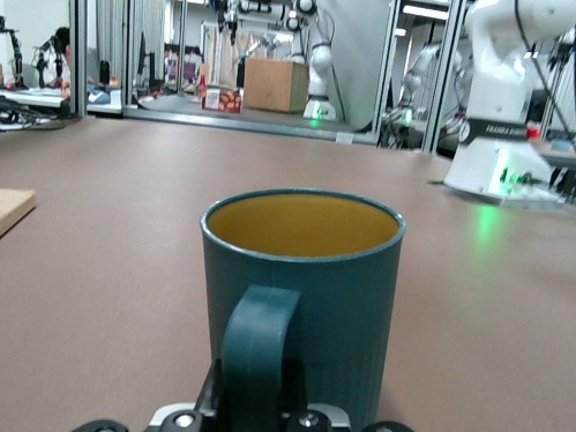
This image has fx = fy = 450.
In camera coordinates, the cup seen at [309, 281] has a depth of 13.3 centimeters.
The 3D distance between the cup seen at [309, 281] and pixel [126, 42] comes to 208.4 centimeters.
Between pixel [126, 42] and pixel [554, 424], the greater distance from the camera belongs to pixel [126, 42].
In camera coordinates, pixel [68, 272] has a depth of 35.5 centimeters.
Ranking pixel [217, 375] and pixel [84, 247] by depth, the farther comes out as pixel [84, 247].
